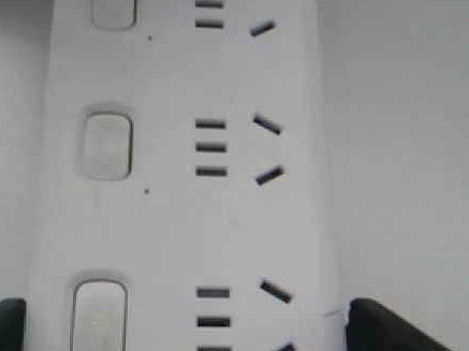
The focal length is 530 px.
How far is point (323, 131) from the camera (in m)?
0.133
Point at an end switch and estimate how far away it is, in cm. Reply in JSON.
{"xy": [99, 321], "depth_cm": 11.3}
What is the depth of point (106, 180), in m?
0.123
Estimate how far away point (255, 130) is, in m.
0.129
